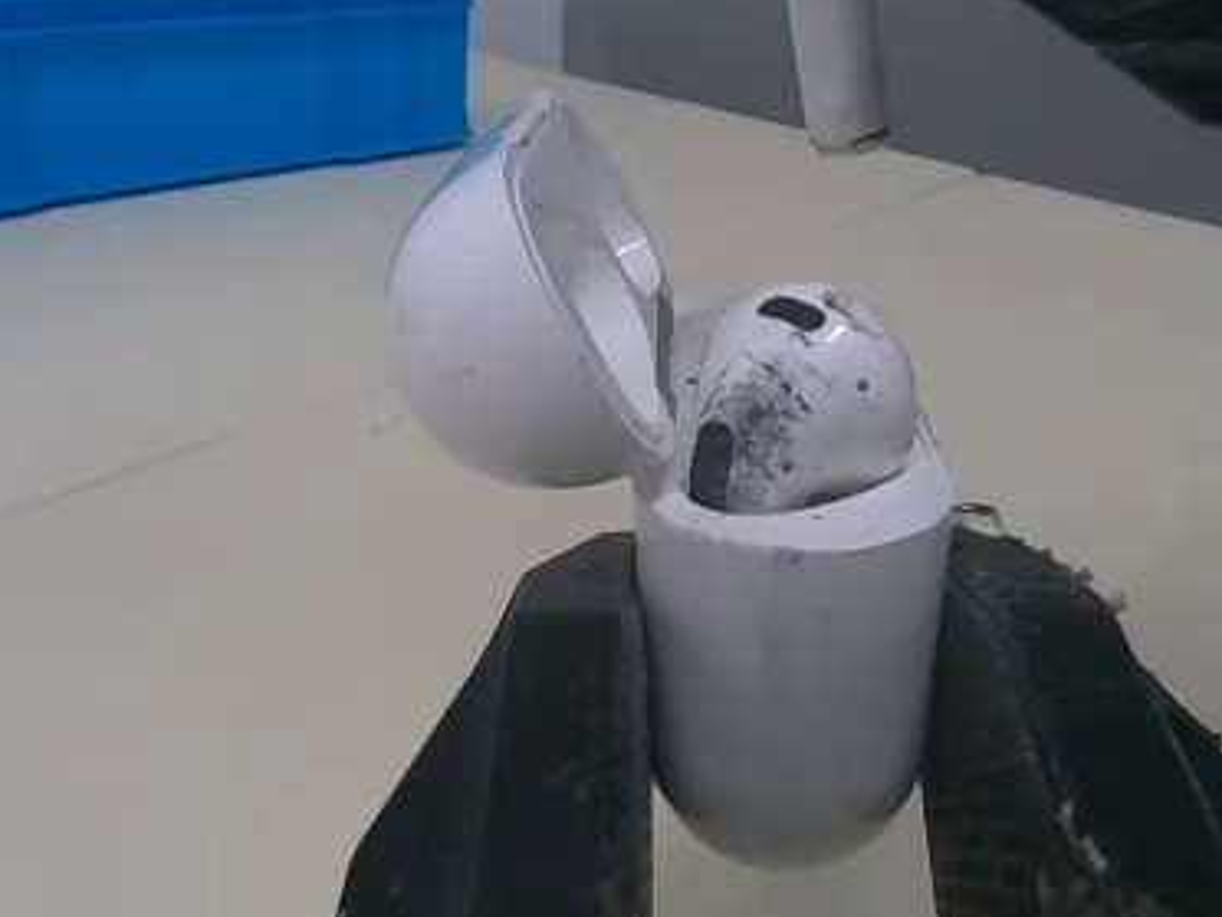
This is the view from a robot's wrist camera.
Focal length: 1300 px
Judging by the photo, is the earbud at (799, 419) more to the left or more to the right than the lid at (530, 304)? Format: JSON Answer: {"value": "right"}
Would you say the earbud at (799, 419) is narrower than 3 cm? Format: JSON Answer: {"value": true}
